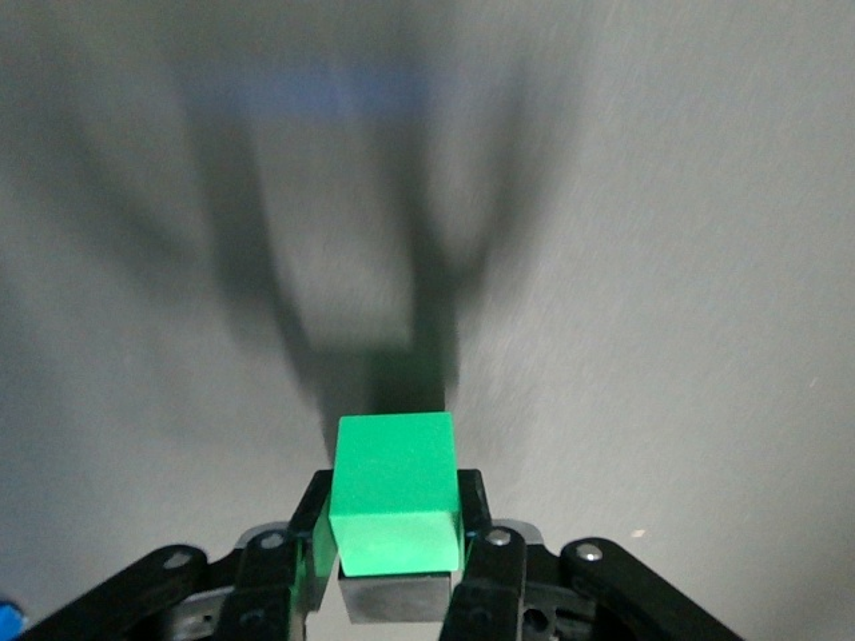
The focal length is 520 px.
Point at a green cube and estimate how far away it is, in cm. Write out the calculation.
Location: (396, 494)
Endpoints: (391, 416), (397, 573)
Size in pixels = sqrt((397 - 391)**2 + (573 - 416)**2) = 157 px
Physical size ~ 4.4 cm
Depth = focal length * physical size / size in pixels = 520 * 4.4 / 157 = 14.6 cm
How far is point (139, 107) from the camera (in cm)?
12.0
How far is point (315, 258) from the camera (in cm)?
14.3
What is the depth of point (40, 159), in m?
0.13
